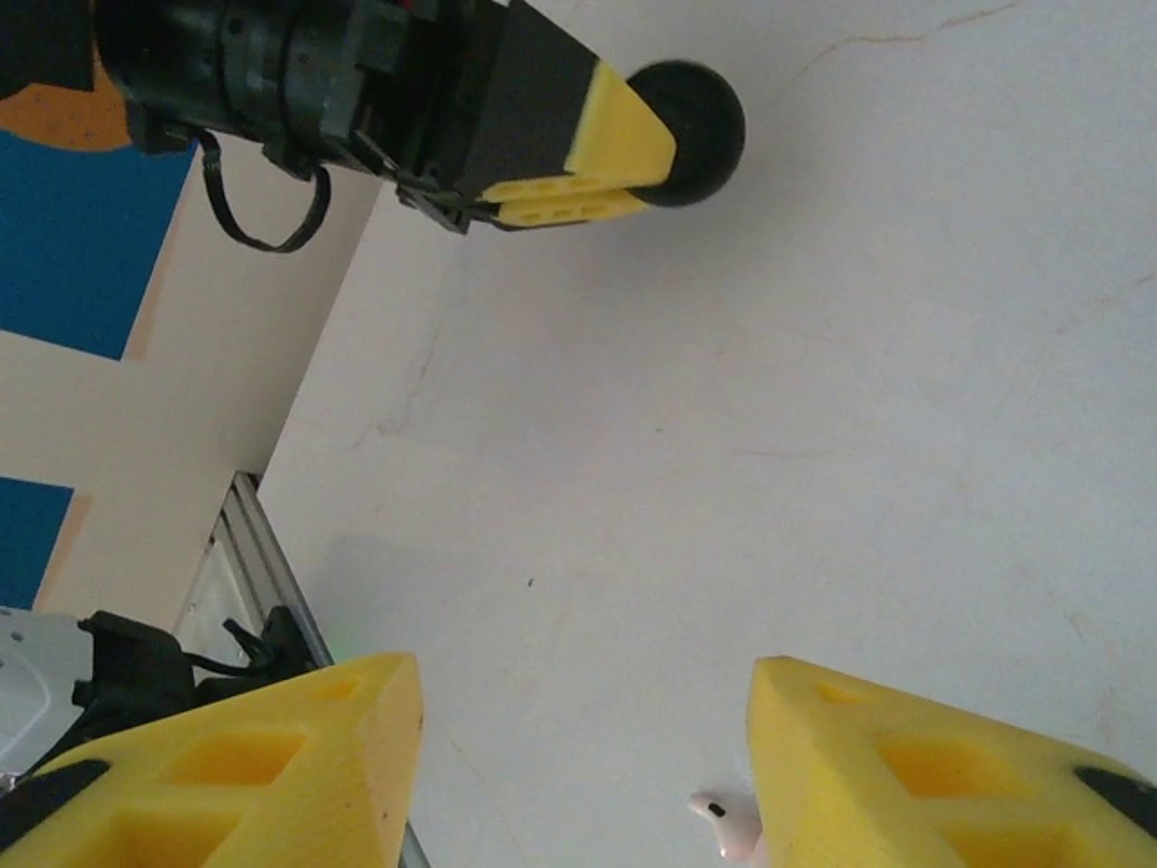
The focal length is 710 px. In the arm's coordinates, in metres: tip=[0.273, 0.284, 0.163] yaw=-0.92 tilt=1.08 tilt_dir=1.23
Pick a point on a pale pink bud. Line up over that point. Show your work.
Pale pink bud: pixel (722, 820)
Where the gripper would land: (974, 698)
Gap right in the image ≈ -0.086 m
Gap up in the image ≈ -0.039 m
Image right, in the arm's axes = (cos(yaw), sin(yaw)) = (cos(-0.92), sin(-0.92)) = (0.606, -0.796)
Image up, in the arm's axes = (-sin(yaw), cos(yaw)) = (0.796, 0.606)
Move = gap right * image right + gap up * image up = -0.086 * (0.606, -0.796) + (-0.039) * (0.796, 0.606) = (-0.083, 0.045) m
Goal = tip + move = (0.273, 0.284) + (-0.083, 0.045) = (0.190, 0.329) m
Length of the move = sqrt((-0.083)^2 + 0.045^2) = 0.094 m
Lined up before the move (within 0.02 m)? 0.094 >= 0.02, so no
